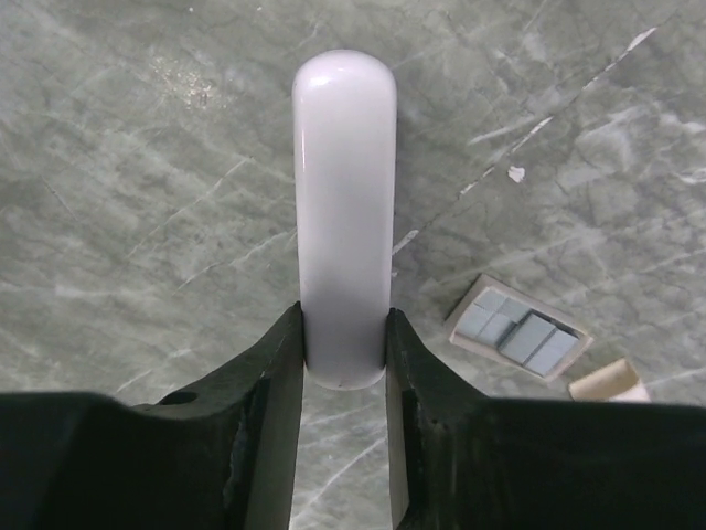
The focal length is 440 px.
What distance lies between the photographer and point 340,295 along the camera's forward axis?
13.0cm

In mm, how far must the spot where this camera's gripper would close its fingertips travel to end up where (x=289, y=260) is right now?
41

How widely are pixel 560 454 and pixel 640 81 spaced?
16.3 centimetres

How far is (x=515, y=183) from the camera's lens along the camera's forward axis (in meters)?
0.165

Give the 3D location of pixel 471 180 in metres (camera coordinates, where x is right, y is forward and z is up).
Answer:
(0.042, 0.163, 0.031)

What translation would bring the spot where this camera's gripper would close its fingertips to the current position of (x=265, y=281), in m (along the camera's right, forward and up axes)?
(-0.034, 0.031, 0.011)

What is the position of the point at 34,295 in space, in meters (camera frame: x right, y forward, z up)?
(-0.135, 0.178, -0.013)

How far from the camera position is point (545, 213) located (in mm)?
172

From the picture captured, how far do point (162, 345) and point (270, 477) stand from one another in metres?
0.129

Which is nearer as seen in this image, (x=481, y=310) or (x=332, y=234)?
(x=332, y=234)

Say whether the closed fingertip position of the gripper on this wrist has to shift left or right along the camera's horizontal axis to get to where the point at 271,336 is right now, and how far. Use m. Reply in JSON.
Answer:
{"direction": "left", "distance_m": 0.018}

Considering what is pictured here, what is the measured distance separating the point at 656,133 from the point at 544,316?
0.268 feet

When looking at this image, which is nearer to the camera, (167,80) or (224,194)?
(167,80)

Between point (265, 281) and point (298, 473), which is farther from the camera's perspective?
point (298, 473)

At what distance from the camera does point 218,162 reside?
6.11 inches

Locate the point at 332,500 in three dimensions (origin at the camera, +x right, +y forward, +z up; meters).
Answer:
(-0.017, 0.257, -0.141)

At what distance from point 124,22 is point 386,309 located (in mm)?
120

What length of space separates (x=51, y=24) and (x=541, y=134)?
164mm

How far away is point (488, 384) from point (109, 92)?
0.201 metres

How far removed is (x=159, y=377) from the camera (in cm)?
20.3

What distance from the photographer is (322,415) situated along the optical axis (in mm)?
221

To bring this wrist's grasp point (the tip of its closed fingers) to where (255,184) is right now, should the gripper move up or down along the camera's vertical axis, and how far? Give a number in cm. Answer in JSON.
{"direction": "up", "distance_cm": 4.7}

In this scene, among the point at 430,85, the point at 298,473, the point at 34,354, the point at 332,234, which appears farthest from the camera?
the point at 298,473

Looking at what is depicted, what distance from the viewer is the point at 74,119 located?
0.477 ft

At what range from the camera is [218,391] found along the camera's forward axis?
7.7 cm

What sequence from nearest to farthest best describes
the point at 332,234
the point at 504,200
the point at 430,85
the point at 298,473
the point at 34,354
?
the point at 332,234 → the point at 430,85 → the point at 504,200 → the point at 34,354 → the point at 298,473

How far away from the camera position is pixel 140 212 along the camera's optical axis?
6.41 inches
